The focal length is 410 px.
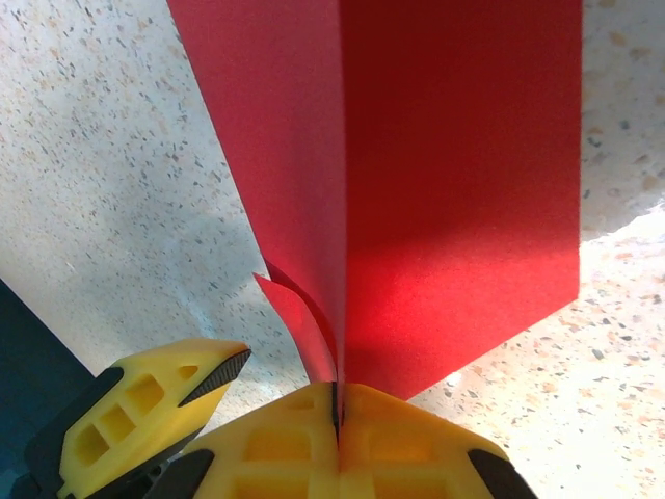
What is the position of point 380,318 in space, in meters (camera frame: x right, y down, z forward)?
(0.014, 0.020, 0.123)

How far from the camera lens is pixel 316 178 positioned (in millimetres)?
108

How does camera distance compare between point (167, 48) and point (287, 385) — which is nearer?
point (167, 48)

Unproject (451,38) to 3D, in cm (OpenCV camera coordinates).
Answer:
(2.1, -3.8, 7.1)

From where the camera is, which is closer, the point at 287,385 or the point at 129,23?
the point at 129,23

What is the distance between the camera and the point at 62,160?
0.206 m

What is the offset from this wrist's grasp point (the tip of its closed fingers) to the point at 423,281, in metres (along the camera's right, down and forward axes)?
(0.022, -0.027, 0.015)

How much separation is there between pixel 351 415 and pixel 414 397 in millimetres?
91

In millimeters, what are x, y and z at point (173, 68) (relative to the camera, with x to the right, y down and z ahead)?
(-49, -56, 122)

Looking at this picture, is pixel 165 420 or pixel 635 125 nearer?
pixel 635 125

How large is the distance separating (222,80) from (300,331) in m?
0.099

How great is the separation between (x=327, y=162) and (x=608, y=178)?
0.059m

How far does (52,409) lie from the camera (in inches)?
23.83

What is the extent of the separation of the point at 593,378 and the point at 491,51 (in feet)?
0.281

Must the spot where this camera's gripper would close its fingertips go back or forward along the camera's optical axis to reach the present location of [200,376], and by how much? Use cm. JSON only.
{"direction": "forward", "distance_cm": 3.5}

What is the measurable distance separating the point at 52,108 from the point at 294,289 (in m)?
0.139

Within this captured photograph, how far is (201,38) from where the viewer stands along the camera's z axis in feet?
0.351

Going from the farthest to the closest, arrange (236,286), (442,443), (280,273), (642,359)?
(236,286), (280,273), (642,359), (442,443)

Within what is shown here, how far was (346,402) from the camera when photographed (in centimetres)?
7.9

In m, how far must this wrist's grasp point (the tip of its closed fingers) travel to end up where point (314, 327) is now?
0.063

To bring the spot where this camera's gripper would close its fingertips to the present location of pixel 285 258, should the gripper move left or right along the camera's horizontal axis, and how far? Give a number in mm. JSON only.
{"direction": "left", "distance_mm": 19}

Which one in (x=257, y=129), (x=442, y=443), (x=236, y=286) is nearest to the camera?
(x=442, y=443)

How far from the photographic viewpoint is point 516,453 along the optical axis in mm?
141

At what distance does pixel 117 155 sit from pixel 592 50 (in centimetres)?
17.1

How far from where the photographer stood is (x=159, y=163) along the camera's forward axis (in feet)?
0.516

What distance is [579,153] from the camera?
0.075 m

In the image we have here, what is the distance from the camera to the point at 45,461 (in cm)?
12.7
